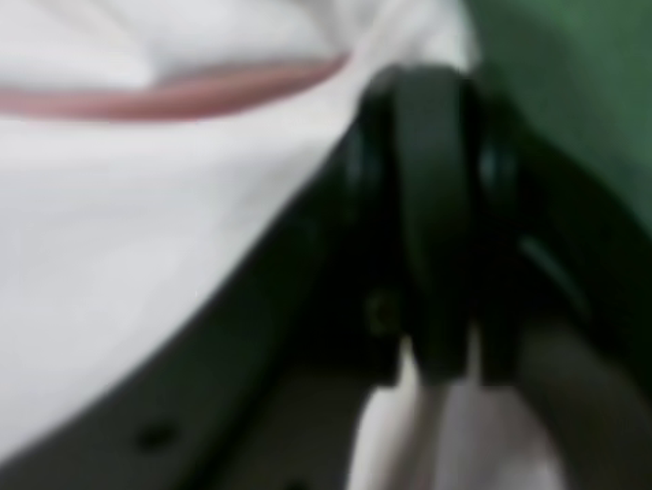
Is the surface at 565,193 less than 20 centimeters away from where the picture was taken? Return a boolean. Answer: true
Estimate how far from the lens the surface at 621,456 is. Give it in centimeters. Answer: 6.7 centimeters
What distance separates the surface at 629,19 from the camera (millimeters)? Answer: 129 millimeters
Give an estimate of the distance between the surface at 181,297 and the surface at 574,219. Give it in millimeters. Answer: 84 millimeters
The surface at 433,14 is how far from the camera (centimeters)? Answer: 12.4 centimeters
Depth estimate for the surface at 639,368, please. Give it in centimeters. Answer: 6.2 centimeters
